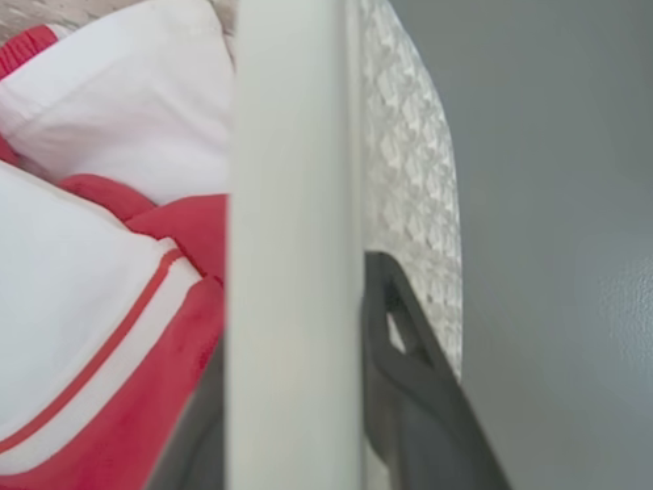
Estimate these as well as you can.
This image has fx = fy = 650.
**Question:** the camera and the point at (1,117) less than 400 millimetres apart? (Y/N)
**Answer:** Y

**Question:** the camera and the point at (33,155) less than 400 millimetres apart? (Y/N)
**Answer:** Y

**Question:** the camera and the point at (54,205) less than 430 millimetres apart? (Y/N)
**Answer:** Y

